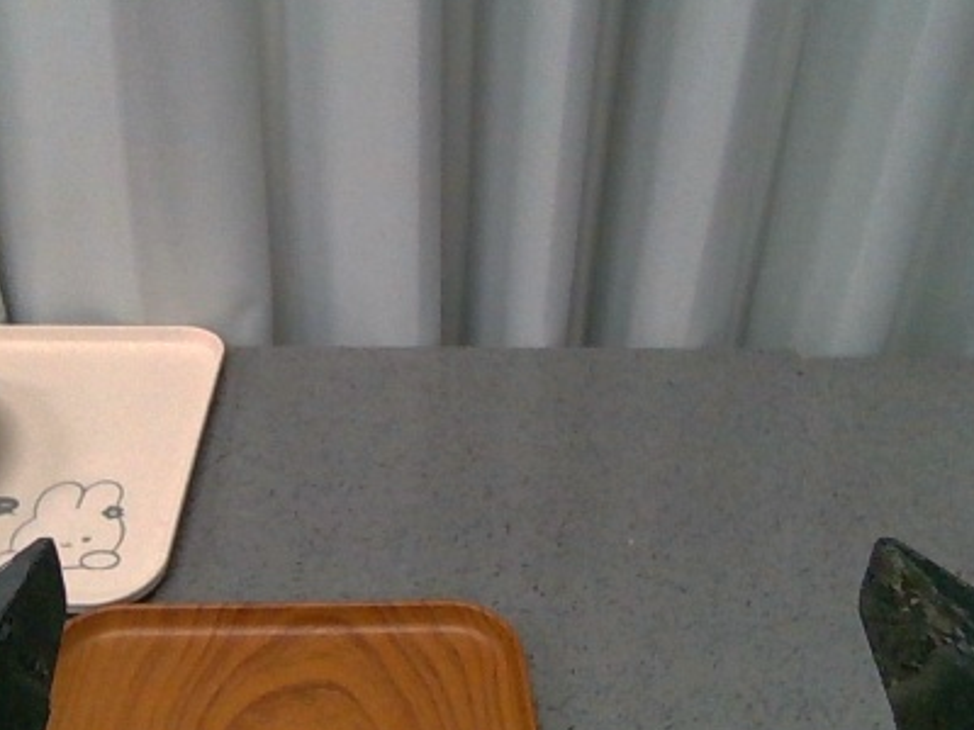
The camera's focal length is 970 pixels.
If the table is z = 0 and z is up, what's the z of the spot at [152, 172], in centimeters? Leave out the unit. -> 14.0
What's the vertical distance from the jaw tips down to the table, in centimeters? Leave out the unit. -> 28.2
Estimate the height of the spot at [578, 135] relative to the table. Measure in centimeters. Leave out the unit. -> 15.6
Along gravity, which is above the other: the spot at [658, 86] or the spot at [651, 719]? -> spot at [658, 86]
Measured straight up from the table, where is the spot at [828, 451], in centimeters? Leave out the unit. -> 0.0
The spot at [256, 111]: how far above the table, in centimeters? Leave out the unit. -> 17.3
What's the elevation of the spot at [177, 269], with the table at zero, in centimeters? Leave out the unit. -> 6.7
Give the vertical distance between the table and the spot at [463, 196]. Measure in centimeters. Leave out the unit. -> 10.7
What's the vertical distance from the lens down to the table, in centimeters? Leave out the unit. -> 35.1
